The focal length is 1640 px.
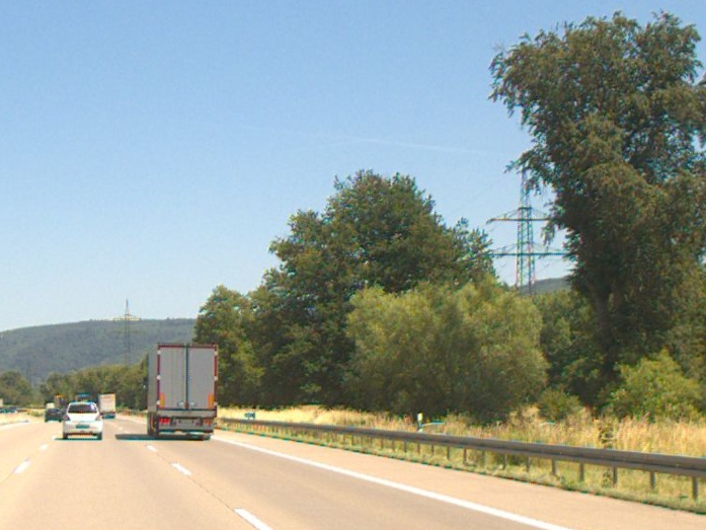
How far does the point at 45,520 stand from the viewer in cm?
2014

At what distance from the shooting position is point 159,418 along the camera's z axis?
68.1m

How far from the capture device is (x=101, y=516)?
70.1ft

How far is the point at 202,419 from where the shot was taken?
68598 millimetres

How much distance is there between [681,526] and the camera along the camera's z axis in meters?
21.2

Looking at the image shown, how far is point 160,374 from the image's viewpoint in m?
68.1

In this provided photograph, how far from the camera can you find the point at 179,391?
68403mm
